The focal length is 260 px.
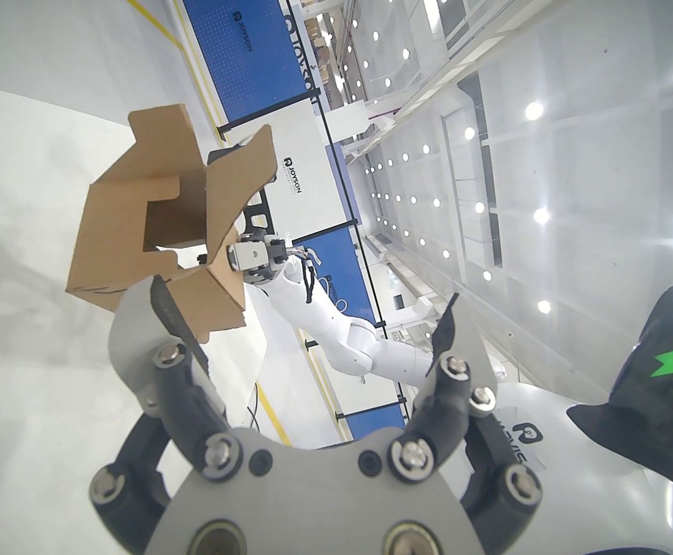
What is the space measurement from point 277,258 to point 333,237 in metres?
2.766

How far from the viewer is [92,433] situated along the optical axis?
0.719ft

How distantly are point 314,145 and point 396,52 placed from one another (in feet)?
12.919

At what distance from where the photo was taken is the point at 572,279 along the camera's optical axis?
366.0 cm

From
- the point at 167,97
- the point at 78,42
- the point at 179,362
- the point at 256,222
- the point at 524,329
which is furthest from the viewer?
the point at 524,329

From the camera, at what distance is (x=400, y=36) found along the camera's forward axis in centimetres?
462.2

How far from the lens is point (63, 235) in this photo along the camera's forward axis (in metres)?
0.246

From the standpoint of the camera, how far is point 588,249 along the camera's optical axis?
3351 mm

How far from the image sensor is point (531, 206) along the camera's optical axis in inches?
155.10

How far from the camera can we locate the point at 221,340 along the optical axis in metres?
0.524

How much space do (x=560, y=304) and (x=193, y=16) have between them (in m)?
5.958

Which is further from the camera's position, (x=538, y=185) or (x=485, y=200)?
(x=485, y=200)

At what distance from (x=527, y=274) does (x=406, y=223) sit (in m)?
3.394

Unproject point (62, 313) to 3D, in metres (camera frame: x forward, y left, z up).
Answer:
(0.225, 0.276, -0.036)

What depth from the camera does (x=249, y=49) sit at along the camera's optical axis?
242.4 centimetres

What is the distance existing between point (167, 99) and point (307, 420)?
3.056 m

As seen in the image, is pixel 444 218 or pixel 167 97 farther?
pixel 444 218

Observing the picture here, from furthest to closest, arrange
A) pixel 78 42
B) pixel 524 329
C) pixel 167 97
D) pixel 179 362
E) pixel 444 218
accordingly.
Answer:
pixel 444 218 > pixel 524 329 > pixel 167 97 > pixel 78 42 > pixel 179 362

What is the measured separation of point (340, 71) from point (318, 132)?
472.7 centimetres

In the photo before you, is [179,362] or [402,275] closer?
[179,362]

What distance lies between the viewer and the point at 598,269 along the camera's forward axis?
330.8 centimetres

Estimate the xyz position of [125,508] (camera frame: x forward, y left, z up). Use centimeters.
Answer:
(4.9, 4.8, -5.3)

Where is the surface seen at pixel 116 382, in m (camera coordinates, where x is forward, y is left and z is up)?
(0.263, 0.252, -0.120)
